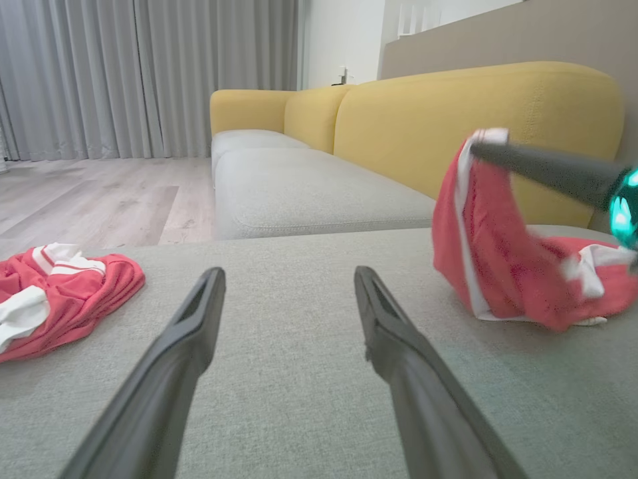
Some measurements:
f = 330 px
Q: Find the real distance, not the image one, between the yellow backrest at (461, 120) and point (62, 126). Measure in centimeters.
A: I get 380.3 cm.
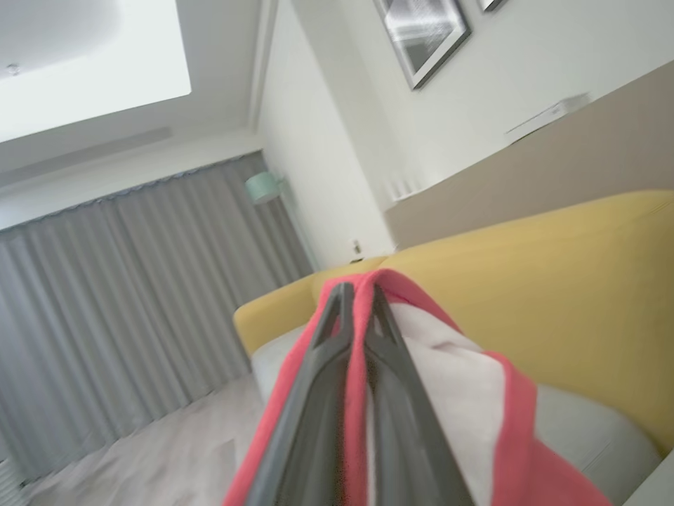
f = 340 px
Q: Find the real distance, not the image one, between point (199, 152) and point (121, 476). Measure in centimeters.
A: I get 285.4 cm.
